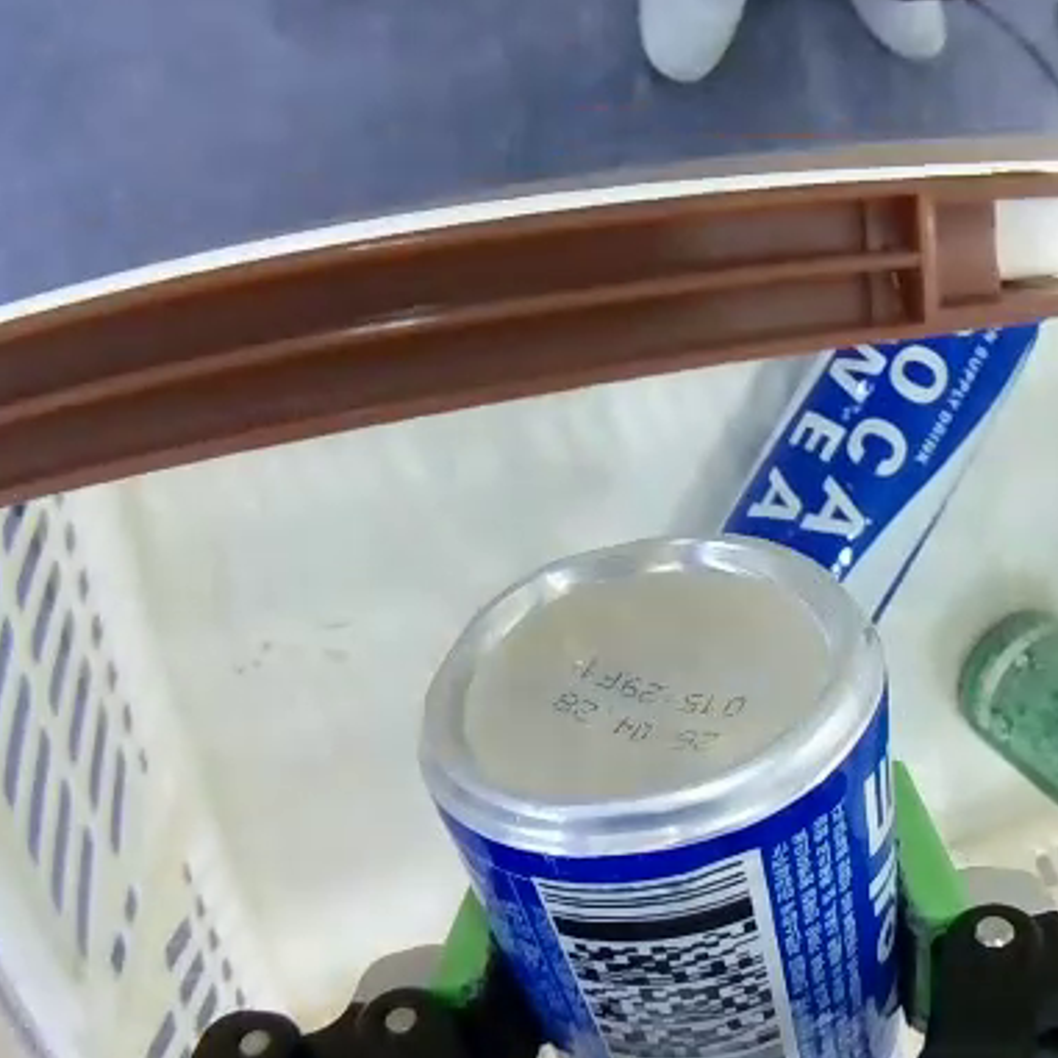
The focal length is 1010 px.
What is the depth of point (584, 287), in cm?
7.3
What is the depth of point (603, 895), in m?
0.095
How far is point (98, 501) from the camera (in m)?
0.241
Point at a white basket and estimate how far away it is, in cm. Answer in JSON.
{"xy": [29, 942], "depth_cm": 14.0}
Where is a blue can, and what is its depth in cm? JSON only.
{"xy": [873, 442], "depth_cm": 25.3}
